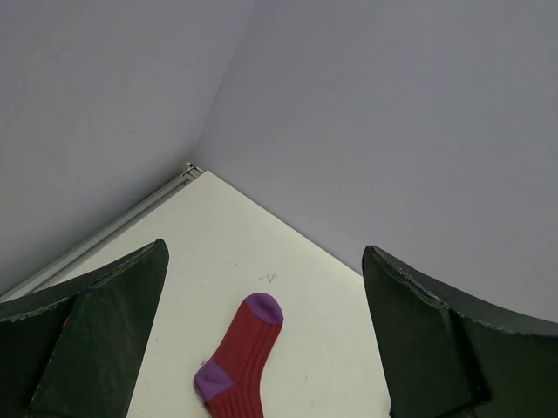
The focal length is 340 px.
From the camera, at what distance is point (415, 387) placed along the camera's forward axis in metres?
0.09

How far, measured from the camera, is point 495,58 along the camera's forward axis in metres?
0.51

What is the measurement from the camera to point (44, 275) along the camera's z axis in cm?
45.8

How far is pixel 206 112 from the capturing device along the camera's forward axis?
0.70 meters

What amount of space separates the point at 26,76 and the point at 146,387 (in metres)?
0.35

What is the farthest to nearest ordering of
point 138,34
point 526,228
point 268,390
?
point 526,228
point 268,390
point 138,34

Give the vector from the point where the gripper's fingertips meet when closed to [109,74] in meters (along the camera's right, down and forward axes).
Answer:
(-0.176, -0.166, 0.217)

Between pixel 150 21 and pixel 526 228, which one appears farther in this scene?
pixel 526 228

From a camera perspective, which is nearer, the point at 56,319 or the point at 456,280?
the point at 56,319

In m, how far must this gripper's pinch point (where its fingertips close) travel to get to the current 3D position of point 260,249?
0.53

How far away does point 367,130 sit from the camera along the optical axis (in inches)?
24.67

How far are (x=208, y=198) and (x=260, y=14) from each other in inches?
14.04

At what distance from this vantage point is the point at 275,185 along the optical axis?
2.457 ft

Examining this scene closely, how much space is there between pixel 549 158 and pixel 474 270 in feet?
0.83

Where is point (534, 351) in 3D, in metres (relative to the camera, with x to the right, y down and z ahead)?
(0.038, 0.021, 0.050)

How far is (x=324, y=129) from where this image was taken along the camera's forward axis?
2.138ft

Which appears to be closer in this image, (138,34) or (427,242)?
(138,34)

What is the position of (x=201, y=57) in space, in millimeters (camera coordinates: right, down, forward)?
(-119, -241, 534)

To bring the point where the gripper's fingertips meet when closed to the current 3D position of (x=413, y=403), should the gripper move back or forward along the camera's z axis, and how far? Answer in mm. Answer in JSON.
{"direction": "back", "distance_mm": 56}

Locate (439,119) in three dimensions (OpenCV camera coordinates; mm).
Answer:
(276, -156, 578)

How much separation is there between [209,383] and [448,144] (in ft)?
1.76

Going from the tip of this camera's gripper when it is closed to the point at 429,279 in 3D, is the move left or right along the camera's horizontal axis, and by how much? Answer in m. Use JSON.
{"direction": "right", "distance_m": 0.051}

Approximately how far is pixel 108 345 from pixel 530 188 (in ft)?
2.27

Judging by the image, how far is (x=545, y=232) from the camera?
611mm

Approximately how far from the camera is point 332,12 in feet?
1.81

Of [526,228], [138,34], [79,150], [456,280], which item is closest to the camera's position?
[138,34]

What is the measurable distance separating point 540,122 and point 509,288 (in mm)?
340
